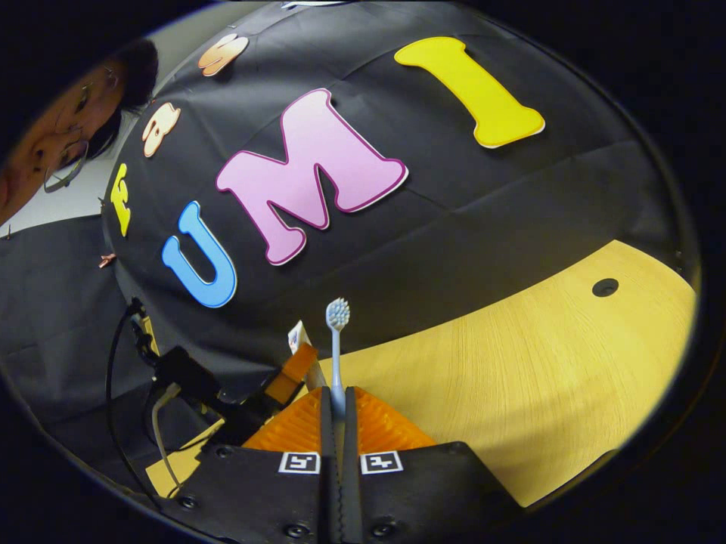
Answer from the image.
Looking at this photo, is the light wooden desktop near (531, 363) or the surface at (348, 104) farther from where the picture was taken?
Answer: surface at (348, 104)
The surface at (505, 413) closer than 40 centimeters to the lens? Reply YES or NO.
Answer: YES
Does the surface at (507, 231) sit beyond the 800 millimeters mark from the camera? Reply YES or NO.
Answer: NO
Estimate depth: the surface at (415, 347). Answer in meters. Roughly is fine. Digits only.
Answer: 0.49
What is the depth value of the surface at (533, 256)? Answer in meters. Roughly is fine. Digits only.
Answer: 0.39
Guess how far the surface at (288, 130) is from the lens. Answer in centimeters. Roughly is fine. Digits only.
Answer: 41
